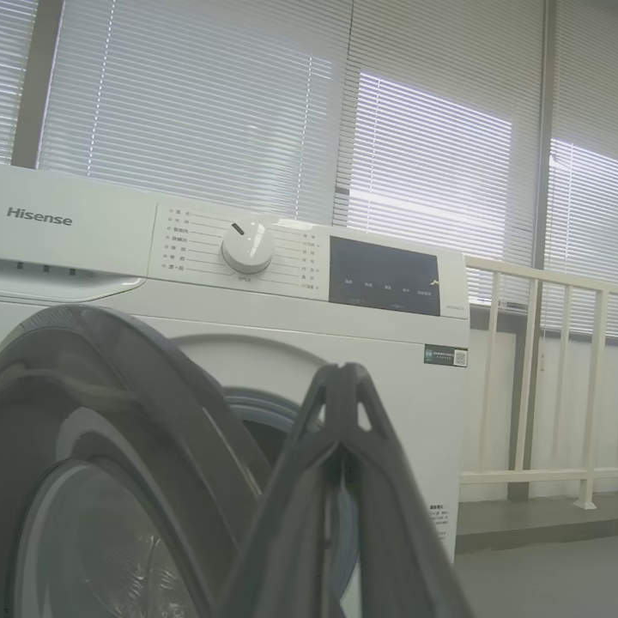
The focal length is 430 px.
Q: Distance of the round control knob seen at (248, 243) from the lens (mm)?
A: About 432 millimetres
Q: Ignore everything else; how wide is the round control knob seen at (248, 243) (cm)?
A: About 5.1 centimetres
